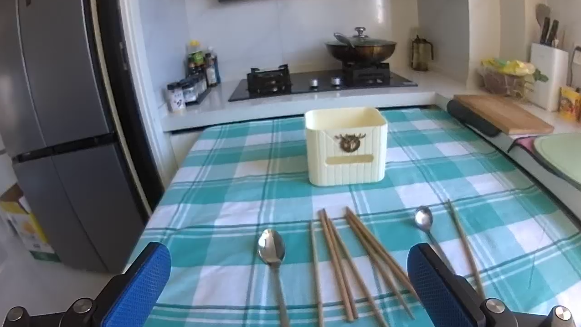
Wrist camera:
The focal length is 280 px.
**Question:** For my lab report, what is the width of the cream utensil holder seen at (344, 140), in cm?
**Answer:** 15.8 centimetres

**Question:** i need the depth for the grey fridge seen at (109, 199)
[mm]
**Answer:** 1032 millimetres

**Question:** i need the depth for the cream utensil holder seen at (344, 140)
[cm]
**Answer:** 52.6 centimetres

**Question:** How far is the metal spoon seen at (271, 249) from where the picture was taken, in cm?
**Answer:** 41.2 centimetres

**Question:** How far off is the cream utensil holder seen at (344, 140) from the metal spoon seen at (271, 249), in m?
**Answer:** 0.247 metres

